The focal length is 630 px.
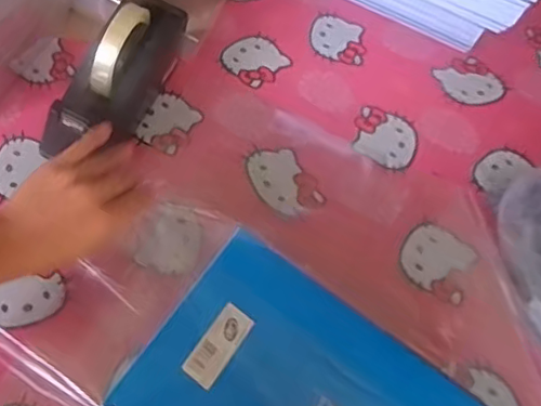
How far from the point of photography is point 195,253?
2.130 feet

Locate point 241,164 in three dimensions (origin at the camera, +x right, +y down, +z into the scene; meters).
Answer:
(-0.034, -0.045, 0.720)

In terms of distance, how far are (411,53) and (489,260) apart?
0.291m

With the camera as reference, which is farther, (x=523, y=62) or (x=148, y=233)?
(x=523, y=62)

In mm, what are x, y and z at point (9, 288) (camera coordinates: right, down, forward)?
(-247, 83, 581)

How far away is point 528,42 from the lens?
937 mm

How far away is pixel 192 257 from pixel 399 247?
0.725ft

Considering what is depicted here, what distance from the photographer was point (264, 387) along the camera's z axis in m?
0.557

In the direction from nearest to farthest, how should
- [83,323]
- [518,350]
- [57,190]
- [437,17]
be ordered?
[57,190]
[83,323]
[518,350]
[437,17]

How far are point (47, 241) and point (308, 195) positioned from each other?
1.091 feet

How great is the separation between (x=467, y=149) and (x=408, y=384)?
1.082ft

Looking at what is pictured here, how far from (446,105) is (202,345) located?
1.540ft

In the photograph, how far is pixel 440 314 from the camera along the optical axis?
705mm

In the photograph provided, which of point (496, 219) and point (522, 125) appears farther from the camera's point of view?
point (522, 125)

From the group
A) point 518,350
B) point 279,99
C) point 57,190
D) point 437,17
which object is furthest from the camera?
point 437,17

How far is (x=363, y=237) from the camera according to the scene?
716mm

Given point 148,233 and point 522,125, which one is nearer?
point 148,233

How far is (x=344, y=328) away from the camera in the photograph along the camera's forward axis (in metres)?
0.607

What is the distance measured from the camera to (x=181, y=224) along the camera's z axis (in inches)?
25.89

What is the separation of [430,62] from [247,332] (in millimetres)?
484

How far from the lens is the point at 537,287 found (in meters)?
0.686

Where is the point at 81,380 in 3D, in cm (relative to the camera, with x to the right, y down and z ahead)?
(-17.3, 16.1, 58.2)

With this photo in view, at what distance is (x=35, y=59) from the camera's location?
2.320ft
